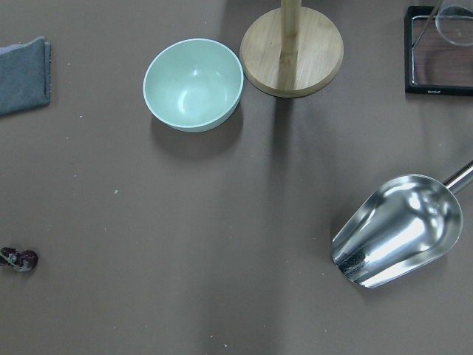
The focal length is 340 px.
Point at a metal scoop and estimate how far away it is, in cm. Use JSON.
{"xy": [408, 223], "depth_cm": 39.9}
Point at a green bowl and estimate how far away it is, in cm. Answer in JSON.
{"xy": [193, 83], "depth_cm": 50.0}
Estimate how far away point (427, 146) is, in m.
0.446
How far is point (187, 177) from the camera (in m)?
0.473
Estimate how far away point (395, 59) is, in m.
0.488
